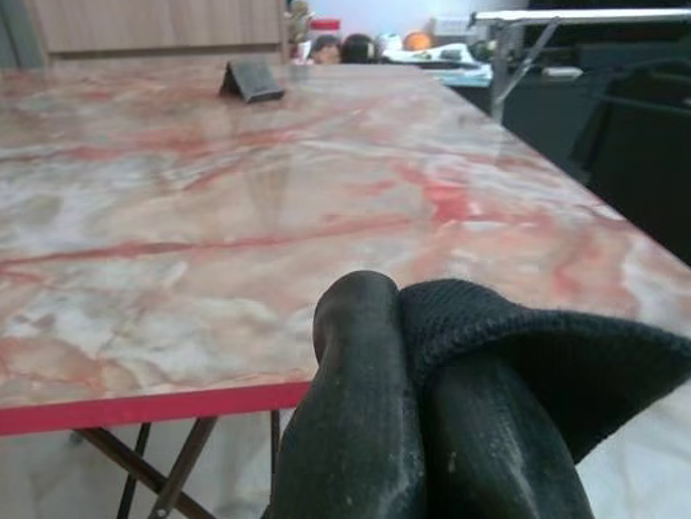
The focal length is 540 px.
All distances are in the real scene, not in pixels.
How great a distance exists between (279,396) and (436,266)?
0.14 meters

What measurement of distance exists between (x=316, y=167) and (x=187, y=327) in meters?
0.26

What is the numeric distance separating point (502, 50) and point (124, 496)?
38.11 inches

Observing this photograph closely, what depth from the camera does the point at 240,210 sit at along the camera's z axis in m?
0.42

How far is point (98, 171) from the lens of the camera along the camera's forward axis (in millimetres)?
492

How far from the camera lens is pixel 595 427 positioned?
0.246 ft

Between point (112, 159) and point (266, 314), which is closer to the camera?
point (266, 314)

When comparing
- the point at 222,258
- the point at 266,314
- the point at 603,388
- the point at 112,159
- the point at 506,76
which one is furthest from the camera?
the point at 506,76

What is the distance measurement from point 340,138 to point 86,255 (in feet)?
1.02

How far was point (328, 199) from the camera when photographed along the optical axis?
0.44 meters

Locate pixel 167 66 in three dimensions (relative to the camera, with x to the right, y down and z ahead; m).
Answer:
(-0.297, -0.324, 0.918)

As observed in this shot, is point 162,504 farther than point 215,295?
Yes

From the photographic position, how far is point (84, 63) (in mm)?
1233

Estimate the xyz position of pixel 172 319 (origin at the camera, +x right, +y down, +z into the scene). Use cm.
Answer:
(-9.4, 3.3, 29.4)

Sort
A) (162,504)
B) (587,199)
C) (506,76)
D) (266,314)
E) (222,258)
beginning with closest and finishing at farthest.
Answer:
(266,314)
(222,258)
(587,199)
(162,504)
(506,76)

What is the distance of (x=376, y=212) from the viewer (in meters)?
0.42

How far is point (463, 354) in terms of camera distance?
0.07 meters

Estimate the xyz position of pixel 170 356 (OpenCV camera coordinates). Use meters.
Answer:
(-0.087, 0.049, 0.267)

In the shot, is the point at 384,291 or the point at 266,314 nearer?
the point at 384,291

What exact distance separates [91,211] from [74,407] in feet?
0.71

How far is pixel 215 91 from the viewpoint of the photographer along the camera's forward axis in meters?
0.78

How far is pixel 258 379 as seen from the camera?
9.94 inches

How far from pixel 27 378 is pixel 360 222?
0.24 metres
